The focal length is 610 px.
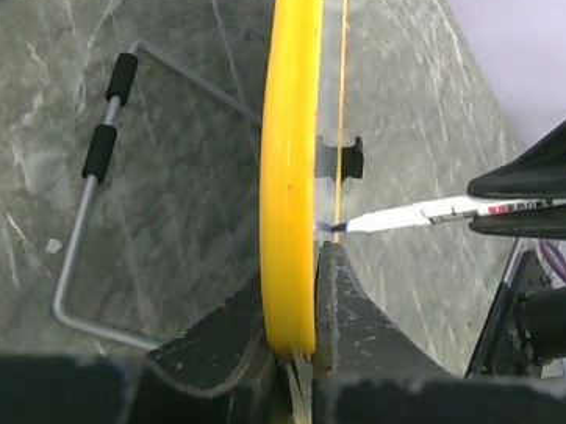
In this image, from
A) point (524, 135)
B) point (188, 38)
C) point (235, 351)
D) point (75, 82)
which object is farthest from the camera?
point (524, 135)

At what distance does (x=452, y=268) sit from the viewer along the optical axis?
51.2 cm

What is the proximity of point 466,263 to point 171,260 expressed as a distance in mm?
318

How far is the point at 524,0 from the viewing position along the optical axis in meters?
0.697

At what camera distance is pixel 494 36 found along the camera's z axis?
731mm

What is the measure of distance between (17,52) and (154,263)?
11.2 cm

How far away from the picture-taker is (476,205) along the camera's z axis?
0.250 metres

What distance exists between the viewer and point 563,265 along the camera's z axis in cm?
70.5

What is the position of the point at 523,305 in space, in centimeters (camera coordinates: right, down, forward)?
(22.2, 8.7, 55.4)

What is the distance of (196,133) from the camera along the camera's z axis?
13.41 inches

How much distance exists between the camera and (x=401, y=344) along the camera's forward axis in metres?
0.085

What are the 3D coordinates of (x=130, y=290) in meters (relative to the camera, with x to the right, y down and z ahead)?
(-0.068, 0.035, 0.283)

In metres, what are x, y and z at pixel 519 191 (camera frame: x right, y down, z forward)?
(0.096, -0.008, 0.241)

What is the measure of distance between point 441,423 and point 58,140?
0.272 m

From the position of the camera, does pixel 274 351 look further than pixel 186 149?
No

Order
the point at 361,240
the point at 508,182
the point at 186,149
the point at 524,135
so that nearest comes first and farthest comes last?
1. the point at 508,182
2. the point at 186,149
3. the point at 361,240
4. the point at 524,135

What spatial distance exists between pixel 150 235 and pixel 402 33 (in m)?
0.379

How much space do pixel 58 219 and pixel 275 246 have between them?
207 millimetres

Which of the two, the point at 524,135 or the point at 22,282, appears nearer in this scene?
the point at 22,282

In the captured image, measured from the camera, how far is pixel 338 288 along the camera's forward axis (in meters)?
0.109

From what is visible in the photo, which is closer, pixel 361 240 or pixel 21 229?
pixel 21 229

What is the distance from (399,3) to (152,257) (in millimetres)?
419

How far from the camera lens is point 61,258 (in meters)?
0.264
